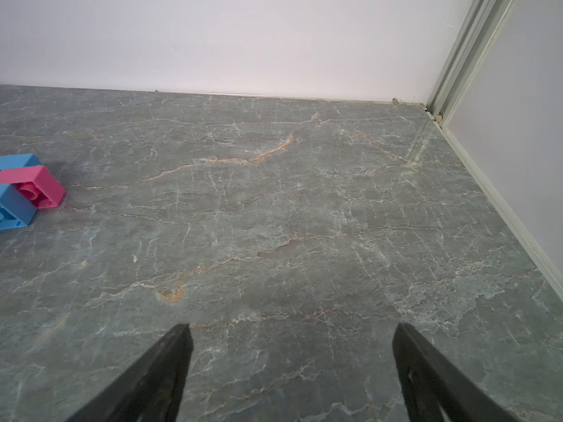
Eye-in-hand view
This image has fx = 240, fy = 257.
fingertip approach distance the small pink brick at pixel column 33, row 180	12 cm.
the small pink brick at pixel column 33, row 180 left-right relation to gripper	Left.
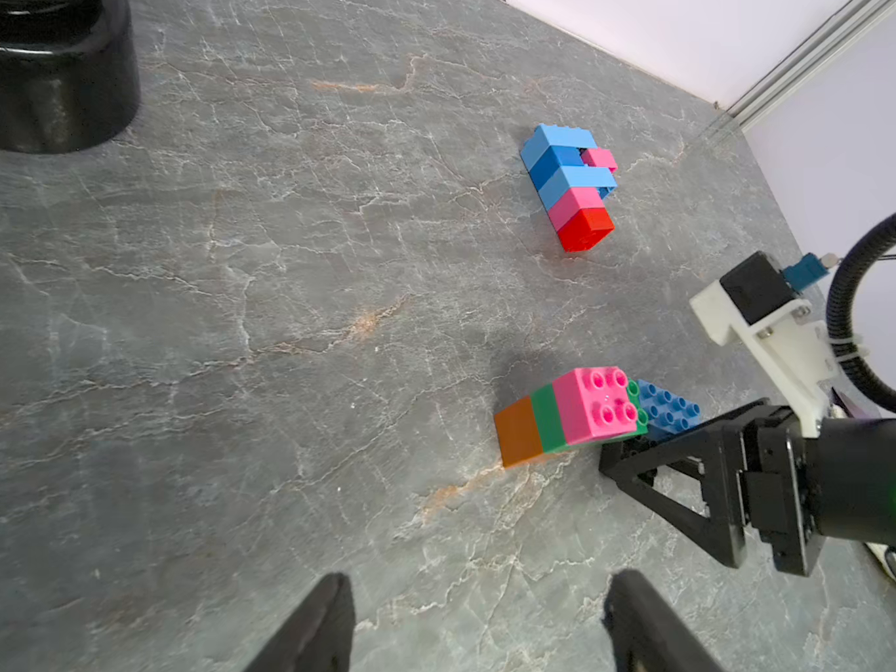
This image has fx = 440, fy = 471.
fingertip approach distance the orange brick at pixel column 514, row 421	15 cm.
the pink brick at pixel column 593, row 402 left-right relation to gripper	Right.
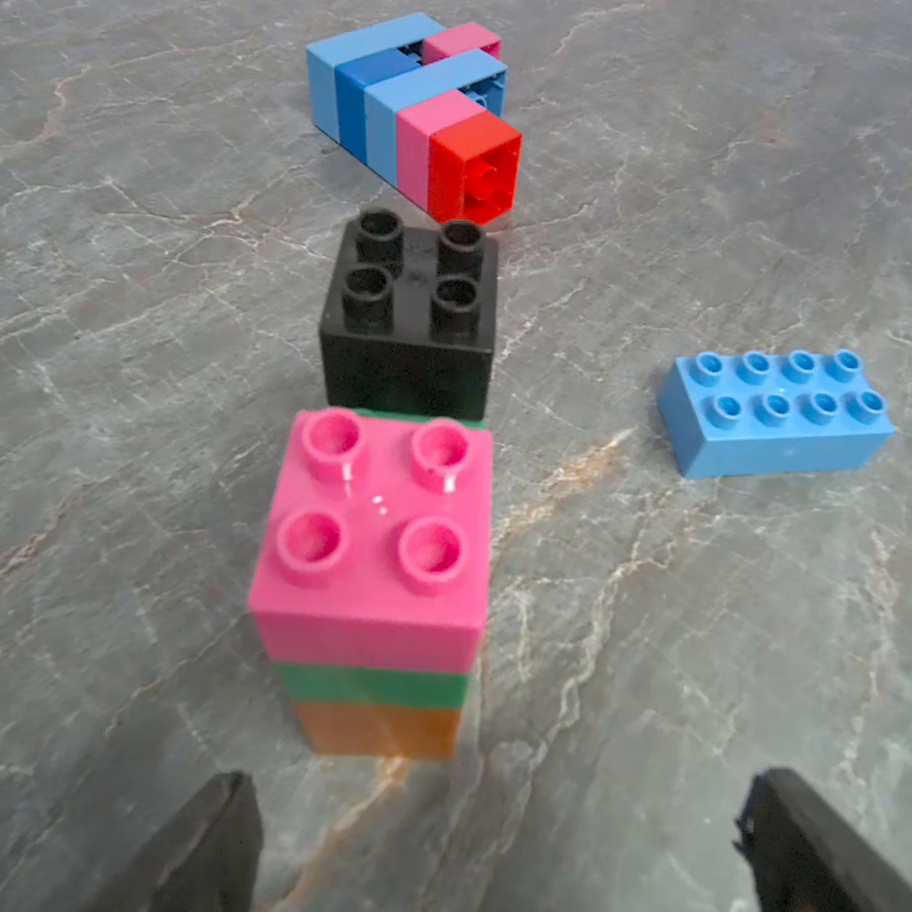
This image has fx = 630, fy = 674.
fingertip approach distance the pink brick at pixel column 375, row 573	1 cm.
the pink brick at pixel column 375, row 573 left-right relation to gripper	Left.
